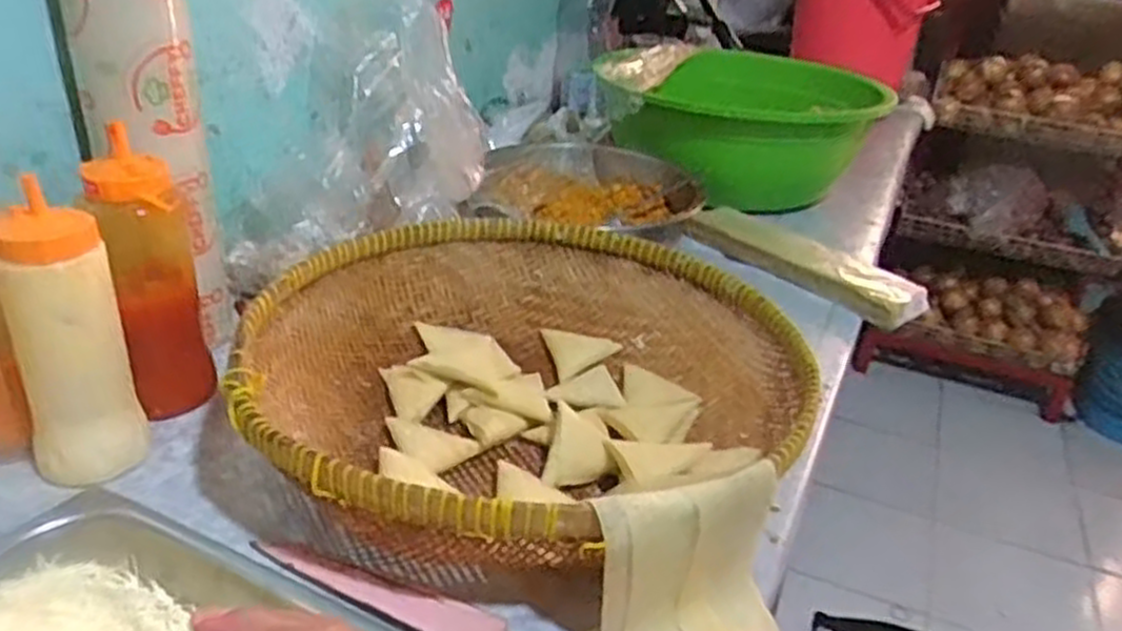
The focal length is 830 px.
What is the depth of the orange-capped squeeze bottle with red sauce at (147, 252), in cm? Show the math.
Edge pixels: (108, 123), (192, 410)
True span ≈ 23.4 cm
Span in the image = sqrt((192 - 108)^2 + (410 - 123)^2) = 299 px
Distance from the camera = focal length * true span / span in the image = 830 * 23.4 / 299 = 65.0 cm
